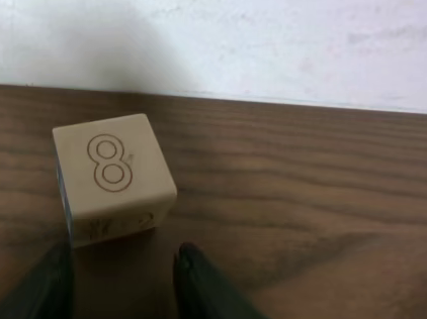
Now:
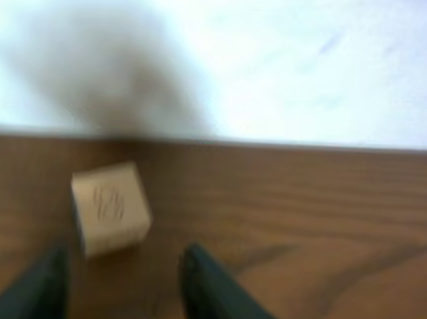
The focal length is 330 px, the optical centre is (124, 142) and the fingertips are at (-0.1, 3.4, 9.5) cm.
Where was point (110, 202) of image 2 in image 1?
[113, 160]
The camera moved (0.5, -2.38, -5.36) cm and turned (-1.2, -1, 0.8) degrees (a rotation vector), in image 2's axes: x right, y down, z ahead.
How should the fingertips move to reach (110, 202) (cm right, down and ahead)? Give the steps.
Same point in image 1: (113, 160)
Lens distortion: small
Corrected for the turn = (113, 160) rotated by (1.2, 1, -0.8) degrees = (119, 153)
Disparity in y = 153 - 202 = -49 px
Pixels from centre = 153 - 142 = 11 px
Depth = (focal length · move down - pixels from centre · move ahead) / disparity = (330 · (-2.38) - 11 · (-5.36)) / (-49) = (-785.4 - (-58.96)) / (-49) = -726.44 / (-49) = 14.8 cm
Right of the camera = (x - centre x) · depth / focal length = (110 - 124) · 14.8 / 330 = -0.6 cm
Down from the camera = (y - centre y) · depth / focal length = (202 - 142) · 14.8 / 330 = 2.7 cm
From the fingertips = (right, down, depth) - fingertips = (-0.6, 2.7, 14.8) - (-0.1, 3.4, 9.5) = (-0.5, -0.7, 5.3) cm
Between the fingers? no
